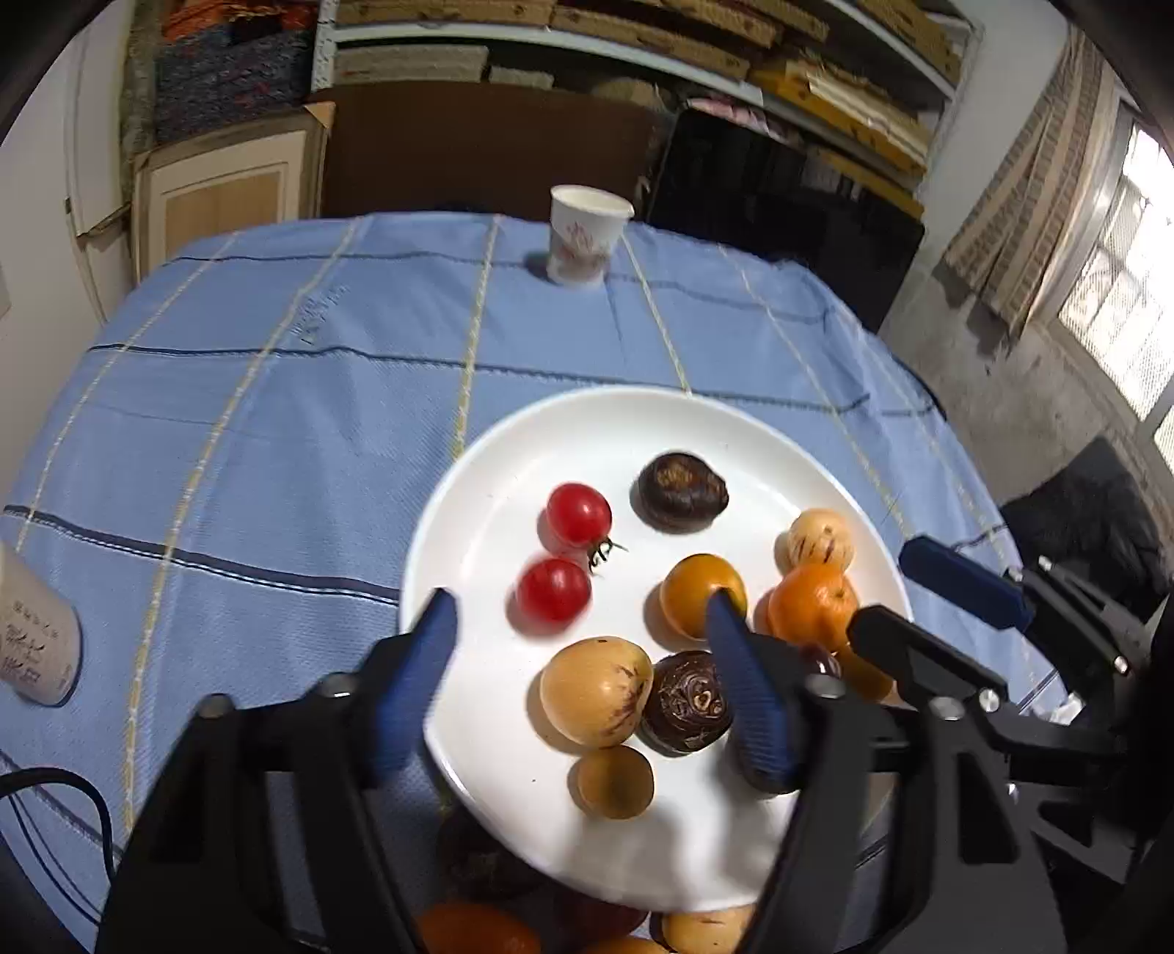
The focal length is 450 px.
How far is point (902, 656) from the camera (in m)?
0.094
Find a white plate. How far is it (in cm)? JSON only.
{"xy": [703, 846], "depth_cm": 13.2}
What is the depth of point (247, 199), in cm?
72.5
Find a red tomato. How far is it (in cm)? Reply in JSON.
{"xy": [556, 588], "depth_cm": 16.1}
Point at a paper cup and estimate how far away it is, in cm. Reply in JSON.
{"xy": [588, 220], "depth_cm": 32.7}
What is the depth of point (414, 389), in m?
0.262
